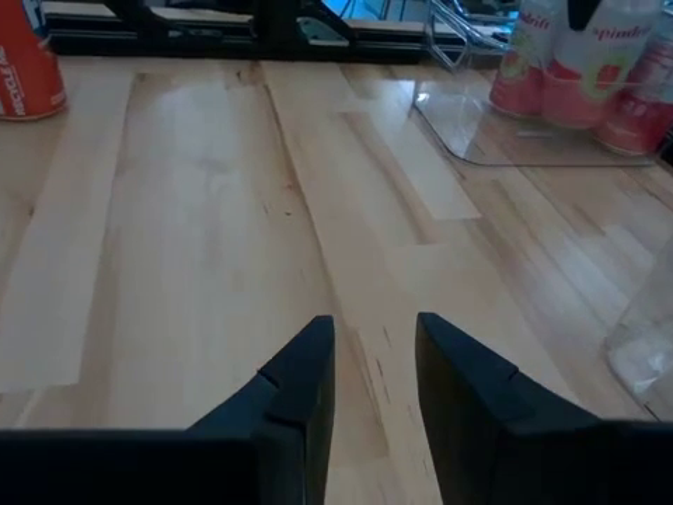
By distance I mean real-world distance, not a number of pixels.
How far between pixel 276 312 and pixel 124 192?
0.507ft

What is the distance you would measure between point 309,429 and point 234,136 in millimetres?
371

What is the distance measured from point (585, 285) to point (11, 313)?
0.354 m

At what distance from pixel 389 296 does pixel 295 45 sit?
38.3 cm

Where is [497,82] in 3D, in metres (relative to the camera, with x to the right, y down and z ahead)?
(0.170, -0.181, 0.491)

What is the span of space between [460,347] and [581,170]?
42.3 cm

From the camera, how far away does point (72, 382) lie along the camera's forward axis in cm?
21.4

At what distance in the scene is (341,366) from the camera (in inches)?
9.51

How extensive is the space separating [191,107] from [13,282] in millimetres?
243

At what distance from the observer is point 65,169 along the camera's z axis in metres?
0.336

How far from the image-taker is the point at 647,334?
10.33 inches

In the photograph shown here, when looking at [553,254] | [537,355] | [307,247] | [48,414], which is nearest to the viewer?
[48,414]

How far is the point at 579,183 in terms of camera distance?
0.421 m

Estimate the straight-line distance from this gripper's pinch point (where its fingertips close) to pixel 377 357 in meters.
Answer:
0.146

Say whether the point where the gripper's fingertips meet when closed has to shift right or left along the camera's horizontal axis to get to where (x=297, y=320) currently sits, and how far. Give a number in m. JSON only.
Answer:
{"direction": "left", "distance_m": 0.029}

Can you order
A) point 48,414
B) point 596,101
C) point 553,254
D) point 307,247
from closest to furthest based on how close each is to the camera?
point 48,414 < point 307,247 < point 553,254 < point 596,101

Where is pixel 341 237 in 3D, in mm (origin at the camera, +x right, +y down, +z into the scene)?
(3, -10, 319)

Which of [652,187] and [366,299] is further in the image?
[652,187]

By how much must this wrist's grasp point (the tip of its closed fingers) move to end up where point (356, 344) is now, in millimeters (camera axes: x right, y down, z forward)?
(4, 32, 145)

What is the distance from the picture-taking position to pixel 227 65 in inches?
20.38

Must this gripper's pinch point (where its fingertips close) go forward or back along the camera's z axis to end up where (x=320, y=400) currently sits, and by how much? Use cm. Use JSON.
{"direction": "back", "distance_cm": 3.4}

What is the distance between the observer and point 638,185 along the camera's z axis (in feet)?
1.422

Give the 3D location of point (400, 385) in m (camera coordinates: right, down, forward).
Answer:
(0.033, 0.069, 0.239)

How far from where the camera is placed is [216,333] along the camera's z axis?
0.810 ft

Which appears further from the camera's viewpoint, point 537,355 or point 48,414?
point 537,355

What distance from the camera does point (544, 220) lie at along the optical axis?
369 mm

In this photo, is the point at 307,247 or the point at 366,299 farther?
the point at 307,247
